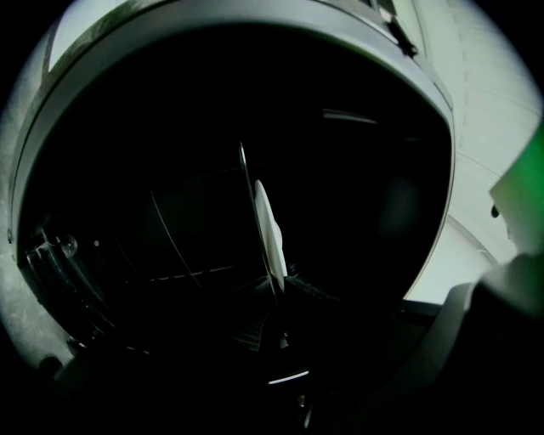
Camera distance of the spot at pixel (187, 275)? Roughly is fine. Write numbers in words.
thirteen inches
